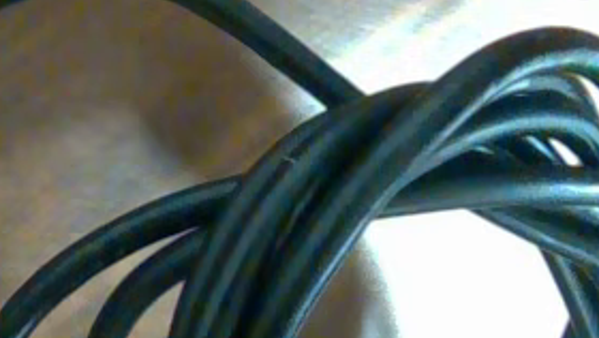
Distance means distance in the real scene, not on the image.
Operator: Measure the straight-line distance from point (144, 13) to point (227, 60). Tell me briefly.
Robot: Straight-line distance, point (144, 13) to point (227, 60): 0.7 in.
Operator: Of point (227, 60) and point (182, 223), which lies nearer to the camera? Answer in a sentence.
Robot: Of point (227, 60) and point (182, 223), the shallower in depth is point (182, 223).
Operator: What's the camera depth reading for point (50, 24)? Answer in a sentence.
Robot: Point (50, 24) has a depth from the camera of 4.5 in.
Operator: From this vantage point, how far off is point (88, 120)? Answer in a sentence.
Robot: From the viewpoint of this photo, point (88, 120) is 4.7 in away.
Operator: In terms of distance from the camera, does point (546, 326) exceed point (144, 13)?
Robot: yes
